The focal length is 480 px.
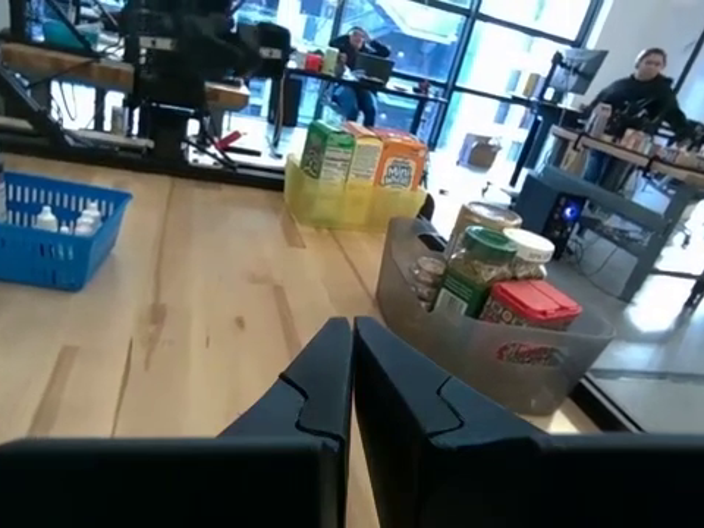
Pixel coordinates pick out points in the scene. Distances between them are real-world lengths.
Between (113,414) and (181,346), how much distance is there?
0.261ft

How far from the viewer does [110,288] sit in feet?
1.291

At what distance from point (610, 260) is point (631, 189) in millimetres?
545

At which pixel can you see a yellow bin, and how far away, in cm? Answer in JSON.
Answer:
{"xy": [348, 203], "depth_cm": 64.2}

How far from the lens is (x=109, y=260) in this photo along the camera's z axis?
1.427ft

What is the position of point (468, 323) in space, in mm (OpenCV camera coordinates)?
(79, 40, 332)

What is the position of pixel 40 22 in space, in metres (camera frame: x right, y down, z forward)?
(-1.108, -0.859, 1.597)

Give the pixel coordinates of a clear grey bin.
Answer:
(539, 360)

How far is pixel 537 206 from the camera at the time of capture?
3584mm

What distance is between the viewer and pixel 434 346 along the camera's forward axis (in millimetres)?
358

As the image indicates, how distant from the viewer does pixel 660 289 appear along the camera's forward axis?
138.78 inches

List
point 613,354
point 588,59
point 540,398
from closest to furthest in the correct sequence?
point 540,398
point 613,354
point 588,59

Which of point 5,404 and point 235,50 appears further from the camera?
point 235,50

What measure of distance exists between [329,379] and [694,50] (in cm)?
455.8

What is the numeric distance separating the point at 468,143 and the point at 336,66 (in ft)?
4.778

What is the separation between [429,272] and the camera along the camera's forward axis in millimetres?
442

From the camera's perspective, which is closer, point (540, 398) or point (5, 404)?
point (5, 404)

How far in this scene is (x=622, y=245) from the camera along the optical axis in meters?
3.303

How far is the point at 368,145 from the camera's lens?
24.55 inches
